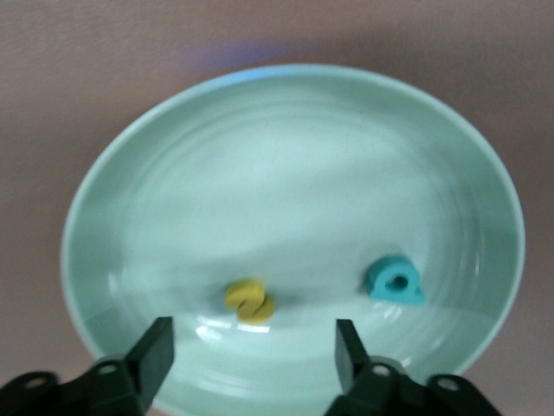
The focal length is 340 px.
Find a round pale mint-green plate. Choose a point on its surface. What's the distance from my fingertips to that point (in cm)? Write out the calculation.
Where the fingertips would meet: at (257, 331), depth: about 16.4 cm
Round pale mint-green plate: at (286, 175), depth: about 14.6 cm
Forward = object depth - fingertip depth = 14.6 - 16.4 = -1.8 cm
Right of the fingertips: about 1.4 cm
Down from the fingertips: about -7.4 cm
Total distance = sqrt(forward^2 + right^2 + down^2) = sqrt((-1.8)^2 + 1.4^2 + (-7.4)^2) = 7.7 cm
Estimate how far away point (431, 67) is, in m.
0.131
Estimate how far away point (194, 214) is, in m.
0.153
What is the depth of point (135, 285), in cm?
16.6
